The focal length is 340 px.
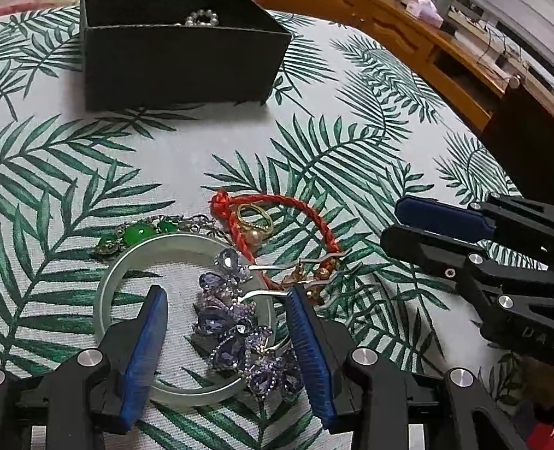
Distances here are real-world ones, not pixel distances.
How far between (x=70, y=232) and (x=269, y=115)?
0.501ft

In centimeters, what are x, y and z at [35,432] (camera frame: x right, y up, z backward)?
(-7.9, -7.4, -7.7)

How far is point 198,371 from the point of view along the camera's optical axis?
0.116 metres

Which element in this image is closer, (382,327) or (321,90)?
(382,327)

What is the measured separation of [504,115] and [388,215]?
0.732 metres

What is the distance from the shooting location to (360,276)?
17.1 centimetres

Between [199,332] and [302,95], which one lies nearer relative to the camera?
[199,332]

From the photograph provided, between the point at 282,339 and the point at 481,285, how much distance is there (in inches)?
3.43

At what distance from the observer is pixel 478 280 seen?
12.5 centimetres

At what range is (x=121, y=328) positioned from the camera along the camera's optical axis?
8.8 cm

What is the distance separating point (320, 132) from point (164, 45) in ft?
0.405

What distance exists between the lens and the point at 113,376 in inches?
2.72

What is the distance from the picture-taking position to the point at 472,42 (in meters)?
1.238

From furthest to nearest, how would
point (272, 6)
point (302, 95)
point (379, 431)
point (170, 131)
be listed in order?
point (272, 6) → point (302, 95) → point (170, 131) → point (379, 431)

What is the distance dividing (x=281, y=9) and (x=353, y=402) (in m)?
2.002

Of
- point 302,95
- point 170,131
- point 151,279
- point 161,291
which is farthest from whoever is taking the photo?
point 302,95

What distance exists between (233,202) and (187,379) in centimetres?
8.7

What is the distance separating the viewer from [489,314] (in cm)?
11.3

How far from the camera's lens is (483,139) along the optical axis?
0.740 m

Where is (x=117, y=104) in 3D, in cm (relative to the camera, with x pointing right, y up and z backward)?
(-9.3, 7.2, -17.4)

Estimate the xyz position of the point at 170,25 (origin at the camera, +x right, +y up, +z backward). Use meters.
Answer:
(-0.053, 0.106, -0.149)

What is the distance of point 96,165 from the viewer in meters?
0.151

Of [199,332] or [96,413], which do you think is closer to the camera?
[96,413]
